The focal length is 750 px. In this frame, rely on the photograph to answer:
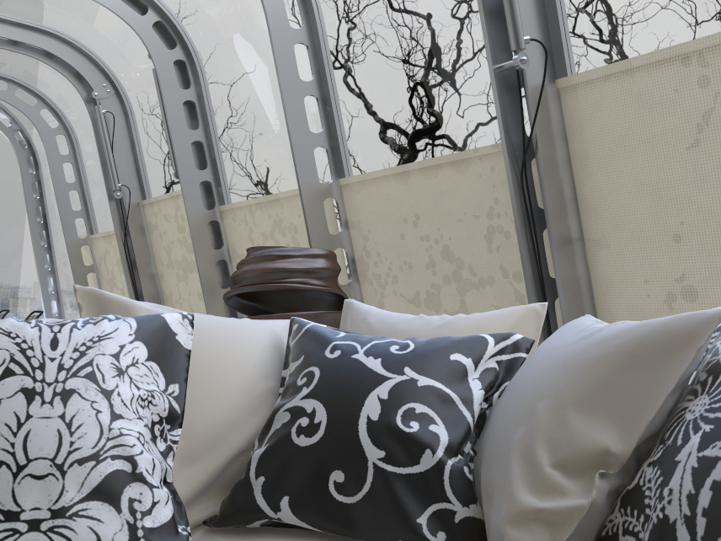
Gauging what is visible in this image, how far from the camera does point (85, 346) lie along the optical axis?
139 cm

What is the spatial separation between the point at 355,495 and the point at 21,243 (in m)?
9.05

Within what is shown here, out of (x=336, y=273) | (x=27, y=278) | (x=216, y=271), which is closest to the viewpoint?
(x=336, y=273)

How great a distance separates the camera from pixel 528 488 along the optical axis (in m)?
1.21

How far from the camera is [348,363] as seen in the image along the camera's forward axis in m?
1.56

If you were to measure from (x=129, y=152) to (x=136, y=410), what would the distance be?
5.70 m

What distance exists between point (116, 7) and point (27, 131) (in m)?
4.33

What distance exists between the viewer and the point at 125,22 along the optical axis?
5218 mm

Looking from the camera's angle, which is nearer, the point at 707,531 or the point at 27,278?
the point at 707,531

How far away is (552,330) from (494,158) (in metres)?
0.82

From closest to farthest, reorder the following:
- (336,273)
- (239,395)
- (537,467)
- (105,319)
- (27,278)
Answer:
(537,467) < (105,319) < (239,395) < (336,273) < (27,278)

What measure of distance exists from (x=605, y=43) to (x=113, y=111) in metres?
4.90

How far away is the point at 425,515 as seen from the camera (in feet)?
4.46

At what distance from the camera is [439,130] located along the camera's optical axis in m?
3.67

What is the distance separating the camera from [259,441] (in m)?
1.56

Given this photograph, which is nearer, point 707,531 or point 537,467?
point 707,531

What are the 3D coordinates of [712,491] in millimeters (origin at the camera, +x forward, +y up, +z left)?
(980, -293, -466)

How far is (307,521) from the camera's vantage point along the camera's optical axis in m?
1.41

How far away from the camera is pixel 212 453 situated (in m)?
1.56

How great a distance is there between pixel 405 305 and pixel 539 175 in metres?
1.32

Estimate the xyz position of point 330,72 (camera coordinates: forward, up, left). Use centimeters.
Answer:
(426, 114, 17)

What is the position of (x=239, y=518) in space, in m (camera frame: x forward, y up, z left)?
(1.46, -0.48, 0.23)

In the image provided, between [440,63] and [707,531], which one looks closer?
[707,531]
